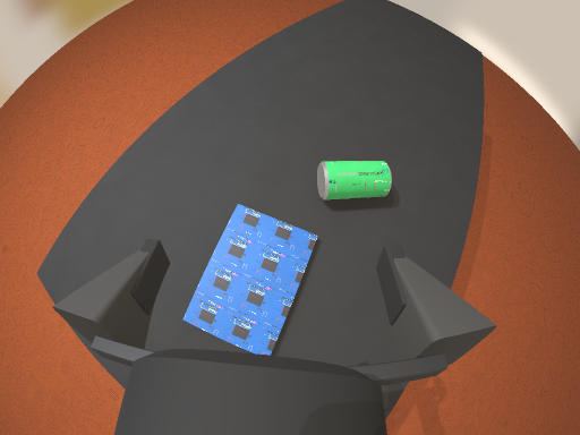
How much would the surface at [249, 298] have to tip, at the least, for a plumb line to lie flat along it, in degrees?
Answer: 90
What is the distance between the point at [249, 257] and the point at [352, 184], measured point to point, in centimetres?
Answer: 20.3
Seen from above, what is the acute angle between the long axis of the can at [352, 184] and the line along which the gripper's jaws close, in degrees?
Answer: 7
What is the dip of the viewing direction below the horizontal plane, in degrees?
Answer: 68
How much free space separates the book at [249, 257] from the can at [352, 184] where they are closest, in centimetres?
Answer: 6.2
